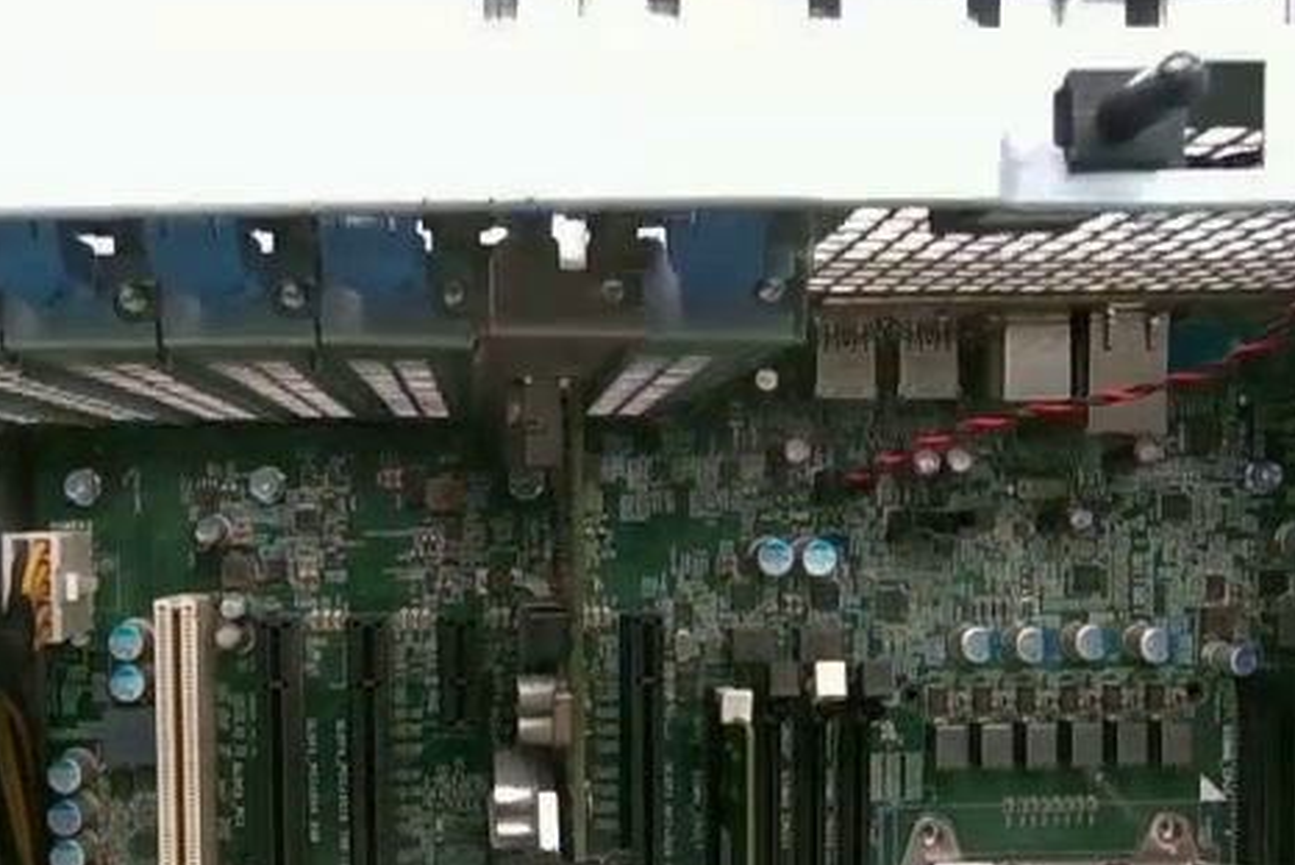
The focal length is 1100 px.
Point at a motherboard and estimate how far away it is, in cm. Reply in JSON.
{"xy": [904, 721], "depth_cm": 25.1}
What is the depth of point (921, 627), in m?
0.251
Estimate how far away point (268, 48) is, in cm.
9.7
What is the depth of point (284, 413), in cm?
22.5
